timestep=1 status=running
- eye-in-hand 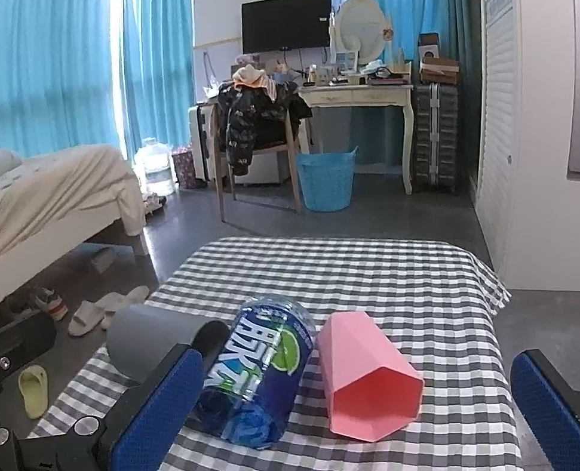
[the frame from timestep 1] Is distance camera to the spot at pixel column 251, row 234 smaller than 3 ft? no
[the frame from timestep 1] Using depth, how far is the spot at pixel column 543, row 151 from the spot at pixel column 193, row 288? 3.6 ft
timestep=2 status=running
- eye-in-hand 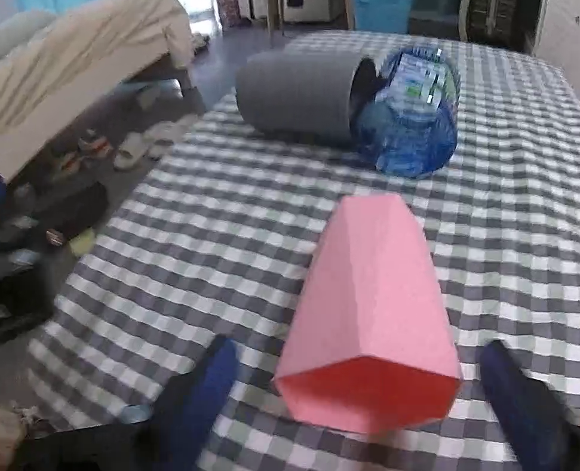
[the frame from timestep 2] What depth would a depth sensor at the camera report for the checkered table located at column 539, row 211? 0.7 ft
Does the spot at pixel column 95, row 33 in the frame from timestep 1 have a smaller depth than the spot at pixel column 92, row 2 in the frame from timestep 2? no
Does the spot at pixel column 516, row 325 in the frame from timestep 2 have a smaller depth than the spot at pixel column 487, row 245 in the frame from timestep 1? yes
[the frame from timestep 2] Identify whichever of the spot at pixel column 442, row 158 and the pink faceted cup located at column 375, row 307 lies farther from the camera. the spot at pixel column 442, row 158
